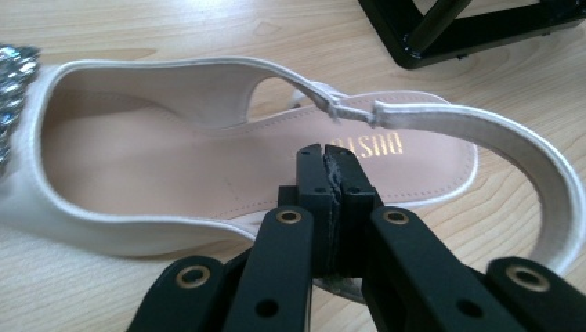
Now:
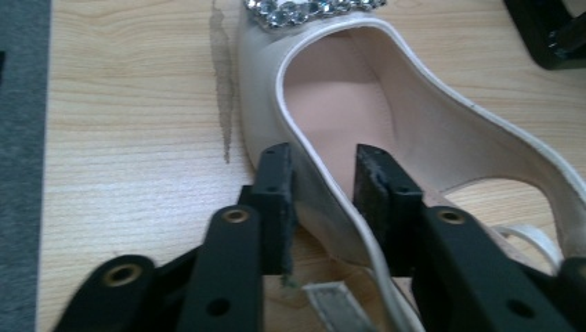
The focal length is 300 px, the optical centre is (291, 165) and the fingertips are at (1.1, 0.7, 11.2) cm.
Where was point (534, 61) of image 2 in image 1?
[396, 64]
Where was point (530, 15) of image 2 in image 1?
[385, 22]
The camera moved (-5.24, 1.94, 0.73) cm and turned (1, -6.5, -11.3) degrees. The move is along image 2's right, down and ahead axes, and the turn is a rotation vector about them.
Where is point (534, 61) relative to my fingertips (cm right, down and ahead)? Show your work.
In image 1: (396, 64)
Lens distortion: small
With the camera's turn undone = (396, 64) rotated by (-1, 6.5, 11.3) degrees = (454, 92)
Disparity in x = 454 - 534 = -80 px
Pixels from centre = 454 - 291 = 163 px
Depth = (focal length * move right - pixels from centre * move ahead) / disparity = (300 * (-5.24) - 163 * 0.73) / (-80) = (-1572 - 118.99) / (-80) = -1690.99 / (-80) = 21.1 cm
Right of the camera ≈ 17.3 cm
Down from the camera ≈ -7.4 cm
From the fingertips = (right, down, depth) - fingertips = (17.3, -7.4, 21.1) - (1.1, 0.7, 11.2) = (16.2, -8.1, 9.9) cm
Would the fingertips close on that exact spot? no
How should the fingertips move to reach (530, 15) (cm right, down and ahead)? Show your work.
In image 1: (385, 22)
Lens distortion: small
With the camera's turn undone = (385, 22) rotated by (-1, 6.5, 11.3) degrees = (450, 47)
Disparity in x = 450 - 530 = -80 px
Pixels from centre = 450 - 291 = 159 px
Depth = (focal length * move right - pixels from centre * move ahead) / disparity = (300 * (-5.24) - 159 * 0.73) / (-80) = (-1572 - 116.07) / (-80) = -1688.07 / (-80) = 21.1 cm
Right of the camera = (x - centre x) * depth / focal length = (530 - 291) * 21.1 / 300 = 16.8 cm
Down from the camera = (y - centre y) * depth / focal length = (15 - 165) * 21.1 / 300 = -10.6 cm
From the fingertips = (right, down, depth) - fingertips = (16.8, -10.6, 21.1) - (1.1, 0.7, 11.2) = (15.7, -11.3, 9.9) cm
Would the fingertips close on that exact spot? no
